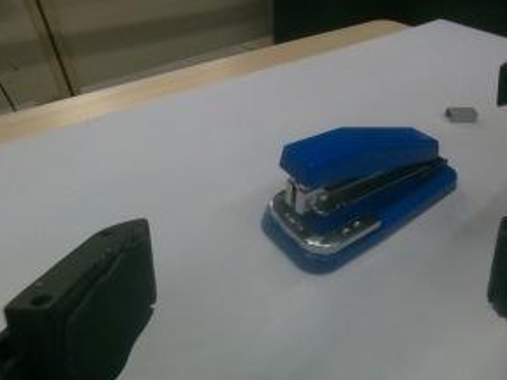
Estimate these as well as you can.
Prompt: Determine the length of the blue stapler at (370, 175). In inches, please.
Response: ~4.4 inches

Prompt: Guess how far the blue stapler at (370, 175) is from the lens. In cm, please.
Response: ~22.2 centimeters

